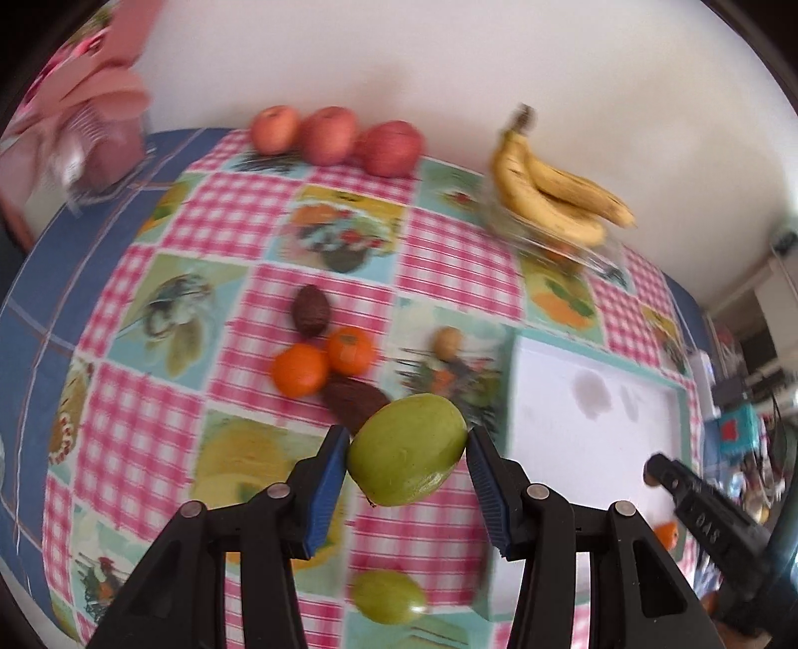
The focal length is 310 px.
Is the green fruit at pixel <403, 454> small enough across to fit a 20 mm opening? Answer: No.
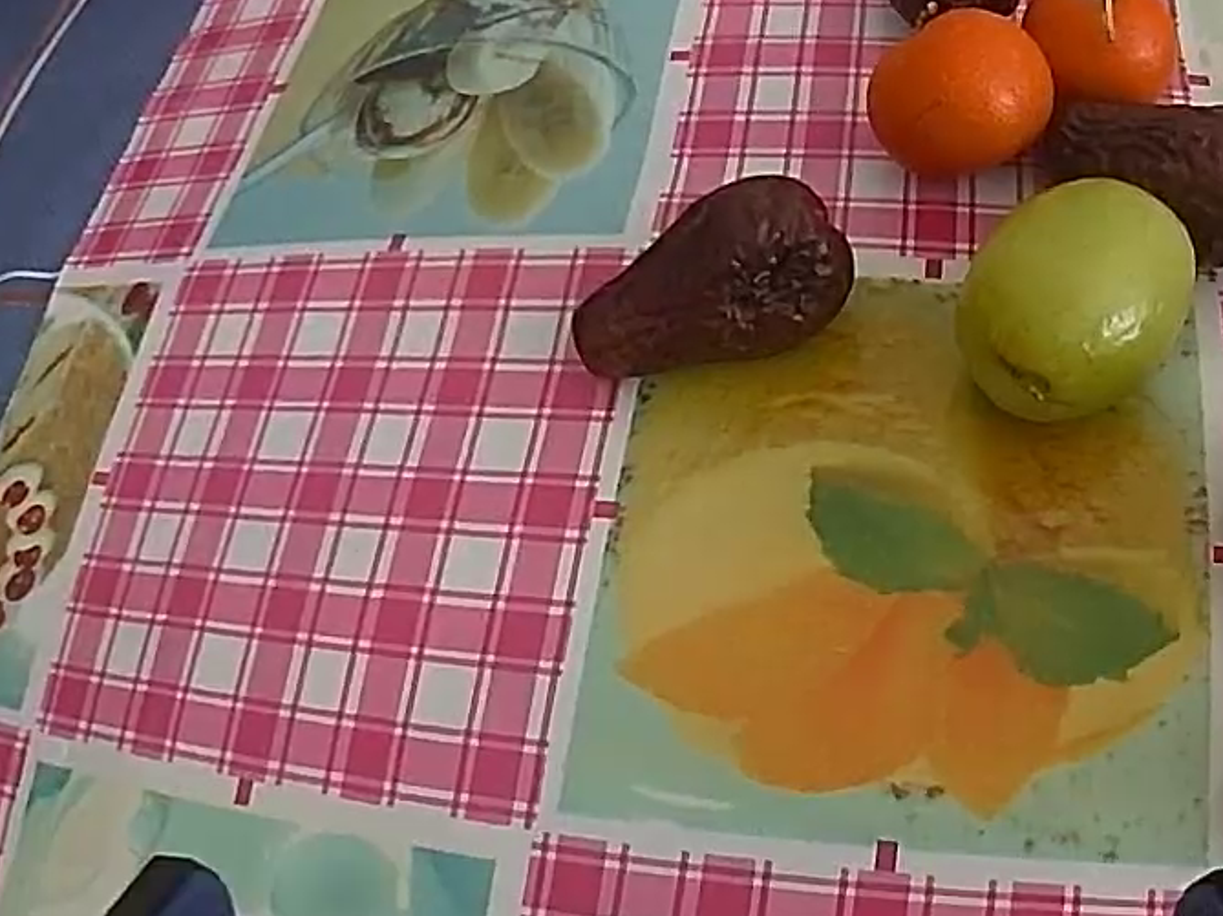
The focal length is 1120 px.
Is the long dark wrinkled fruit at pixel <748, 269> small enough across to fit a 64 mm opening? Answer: Yes.
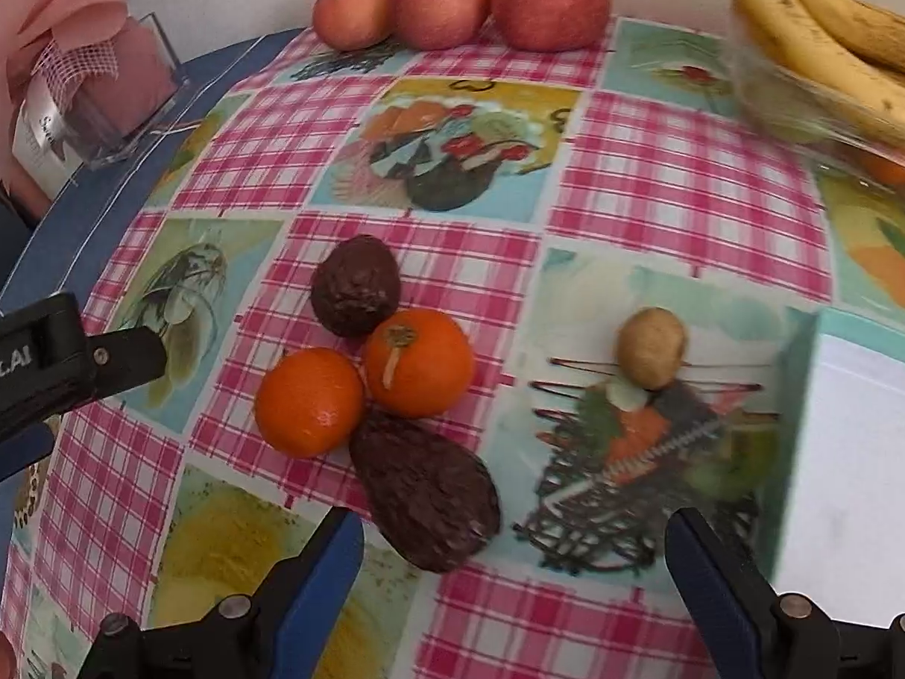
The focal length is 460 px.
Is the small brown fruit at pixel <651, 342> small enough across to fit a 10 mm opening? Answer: No.
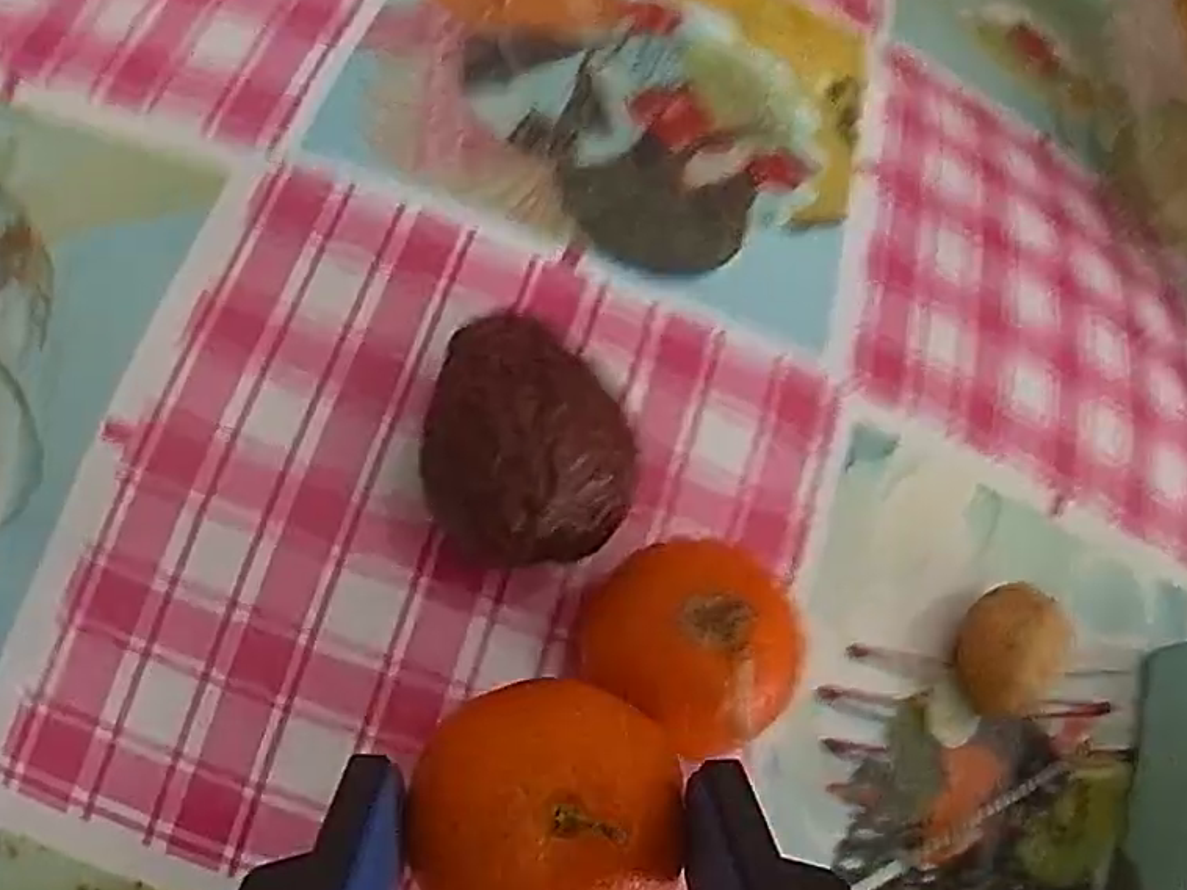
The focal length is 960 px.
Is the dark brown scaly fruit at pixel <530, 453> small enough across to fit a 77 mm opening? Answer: Yes.
